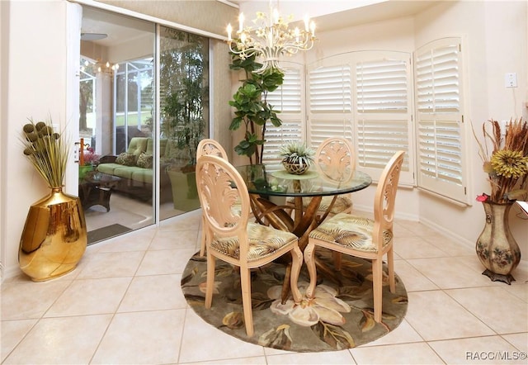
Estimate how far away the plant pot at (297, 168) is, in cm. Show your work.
Edges: (282, 164), (309, 166)
Real size ≈ 22.5 cm
Size in pixels = √((309 − 282)² + (166 − 164)²) = 27 px
Focal length ≈ 300 px
Depth = focal length × real size ÷ size in pixels = 300 × 22.5 ÷ 27 = 250.0 cm
